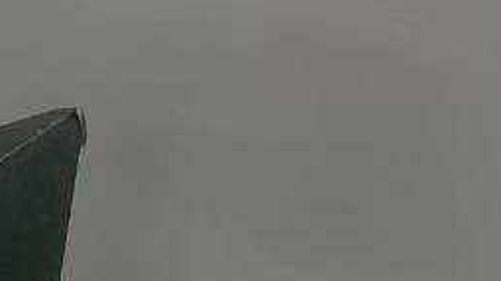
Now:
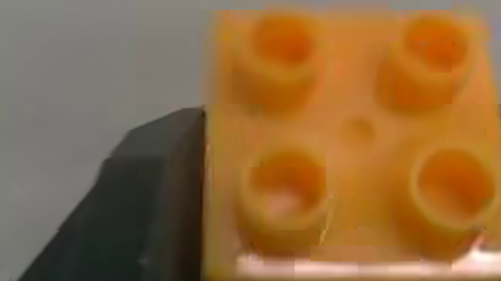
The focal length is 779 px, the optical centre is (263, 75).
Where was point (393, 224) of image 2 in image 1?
out of view
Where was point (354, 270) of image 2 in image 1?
out of view
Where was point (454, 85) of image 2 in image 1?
out of view
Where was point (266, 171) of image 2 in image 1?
out of view
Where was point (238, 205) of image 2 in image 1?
out of view
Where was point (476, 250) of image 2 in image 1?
out of view
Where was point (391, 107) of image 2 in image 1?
out of view
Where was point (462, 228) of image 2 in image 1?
out of view
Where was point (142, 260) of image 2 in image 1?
on the gripper
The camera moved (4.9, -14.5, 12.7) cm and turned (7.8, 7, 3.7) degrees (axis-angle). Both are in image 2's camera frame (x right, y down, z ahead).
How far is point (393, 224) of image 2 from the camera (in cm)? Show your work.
In image 1: out of view, so can't triangulate
Estimated depth ≈ 7.9 cm
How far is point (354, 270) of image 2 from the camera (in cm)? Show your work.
In image 1: out of view, so can't triangulate
Estimated depth ≈ 7.7 cm
